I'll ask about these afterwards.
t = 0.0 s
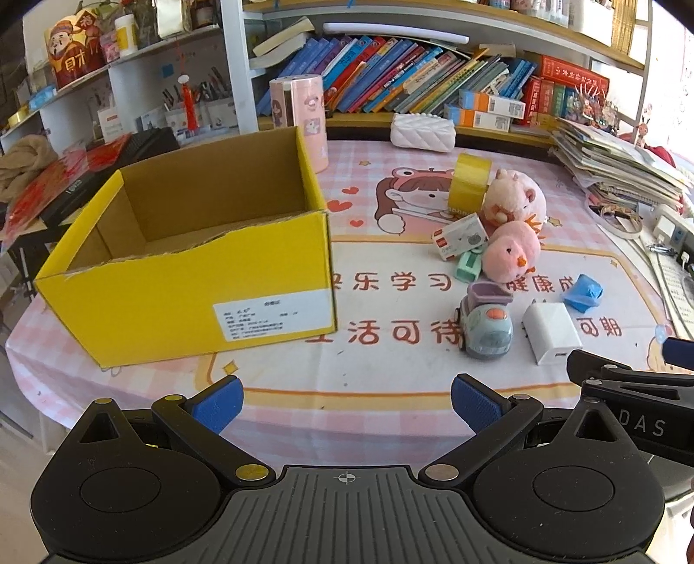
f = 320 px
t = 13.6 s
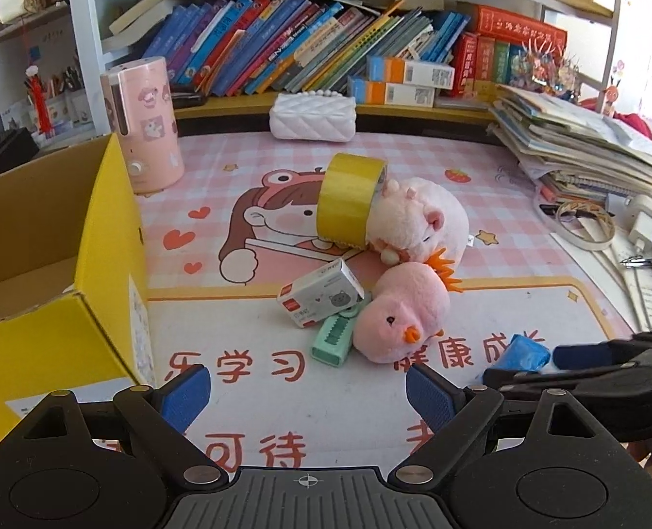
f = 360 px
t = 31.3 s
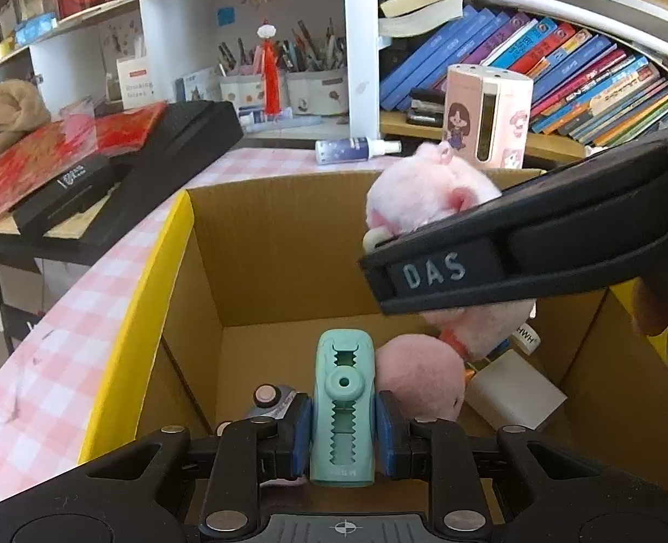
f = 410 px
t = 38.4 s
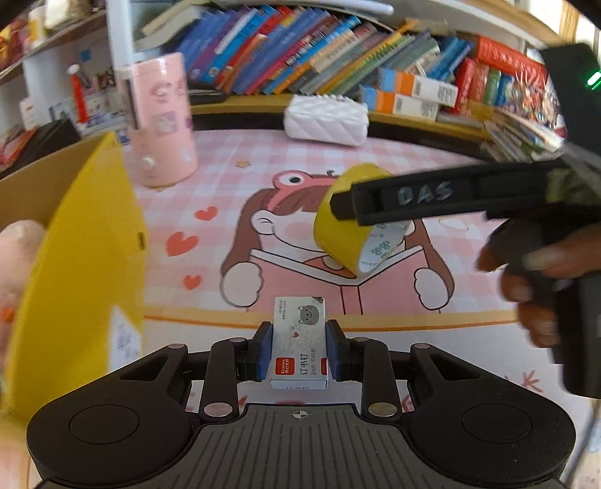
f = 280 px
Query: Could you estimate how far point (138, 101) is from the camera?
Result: ~0.227 m
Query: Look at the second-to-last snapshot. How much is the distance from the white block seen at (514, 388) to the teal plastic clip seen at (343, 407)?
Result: ~0.137 m
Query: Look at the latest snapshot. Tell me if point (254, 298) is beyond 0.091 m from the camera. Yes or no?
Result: yes
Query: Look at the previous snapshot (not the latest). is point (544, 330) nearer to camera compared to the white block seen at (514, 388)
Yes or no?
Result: no
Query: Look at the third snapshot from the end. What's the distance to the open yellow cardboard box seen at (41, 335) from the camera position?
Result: ~0.126 m
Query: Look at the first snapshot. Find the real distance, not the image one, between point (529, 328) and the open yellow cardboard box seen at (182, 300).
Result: ~0.284 m
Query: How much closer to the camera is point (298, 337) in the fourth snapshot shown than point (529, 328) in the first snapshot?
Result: 0.125 m
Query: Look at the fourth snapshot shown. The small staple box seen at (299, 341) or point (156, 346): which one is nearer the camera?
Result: the small staple box seen at (299, 341)
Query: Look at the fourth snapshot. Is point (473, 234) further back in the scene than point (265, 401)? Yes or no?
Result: yes
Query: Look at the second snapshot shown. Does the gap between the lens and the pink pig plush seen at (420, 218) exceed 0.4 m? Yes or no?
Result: no
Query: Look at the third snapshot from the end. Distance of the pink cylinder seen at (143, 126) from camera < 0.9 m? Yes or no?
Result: yes
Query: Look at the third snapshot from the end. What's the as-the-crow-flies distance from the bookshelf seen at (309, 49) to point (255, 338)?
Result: ~0.522 m
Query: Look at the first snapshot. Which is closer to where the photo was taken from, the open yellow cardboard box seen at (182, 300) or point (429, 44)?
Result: the open yellow cardboard box seen at (182, 300)
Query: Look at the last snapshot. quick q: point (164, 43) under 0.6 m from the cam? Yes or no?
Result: yes
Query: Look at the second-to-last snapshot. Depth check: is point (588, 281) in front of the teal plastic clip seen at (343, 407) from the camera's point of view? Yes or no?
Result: yes
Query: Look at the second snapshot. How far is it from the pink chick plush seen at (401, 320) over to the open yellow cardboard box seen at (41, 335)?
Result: ~0.199 m
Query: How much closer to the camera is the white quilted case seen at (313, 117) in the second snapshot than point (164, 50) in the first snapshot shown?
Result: 0.174 m
